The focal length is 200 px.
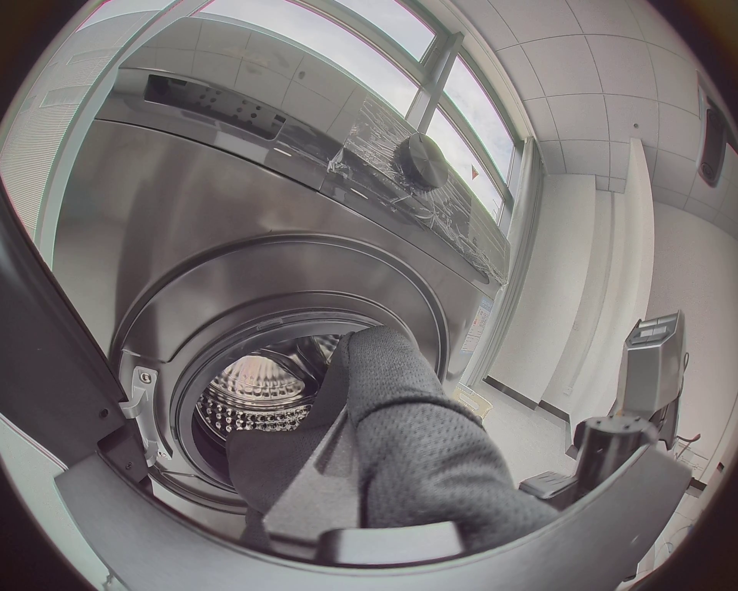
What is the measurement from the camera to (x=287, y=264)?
0.501 feet

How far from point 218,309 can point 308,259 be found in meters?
0.083

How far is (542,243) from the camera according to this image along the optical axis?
1.737 m

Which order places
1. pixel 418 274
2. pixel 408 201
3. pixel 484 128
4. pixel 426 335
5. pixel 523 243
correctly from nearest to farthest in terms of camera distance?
pixel 408 201 < pixel 418 274 < pixel 426 335 < pixel 484 128 < pixel 523 243

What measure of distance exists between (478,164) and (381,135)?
1.789 metres

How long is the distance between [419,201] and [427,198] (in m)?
0.013

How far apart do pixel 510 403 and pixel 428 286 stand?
2.202m

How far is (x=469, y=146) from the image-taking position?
1.223m

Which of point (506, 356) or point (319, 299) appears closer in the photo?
point (319, 299)

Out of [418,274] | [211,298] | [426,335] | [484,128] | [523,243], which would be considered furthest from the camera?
[523,243]

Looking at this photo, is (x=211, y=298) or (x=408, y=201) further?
(x=408, y=201)

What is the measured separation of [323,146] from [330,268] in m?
0.100

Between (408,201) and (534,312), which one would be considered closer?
(408,201)

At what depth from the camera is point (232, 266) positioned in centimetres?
13.0

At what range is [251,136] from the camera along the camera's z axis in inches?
4.04

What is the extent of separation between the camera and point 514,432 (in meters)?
1.115

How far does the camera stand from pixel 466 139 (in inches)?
46.05

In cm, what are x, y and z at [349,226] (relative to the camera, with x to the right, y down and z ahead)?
(-1.6, -5.8, 16.3)

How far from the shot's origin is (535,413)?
142.6cm

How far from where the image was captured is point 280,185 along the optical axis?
12.5 centimetres

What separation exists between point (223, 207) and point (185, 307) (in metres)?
0.080

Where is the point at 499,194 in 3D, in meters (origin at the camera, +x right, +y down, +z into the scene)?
(1.306, -1.007, 1.642)

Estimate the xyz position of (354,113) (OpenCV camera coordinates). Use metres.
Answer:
(-0.012, -0.153, 0.131)
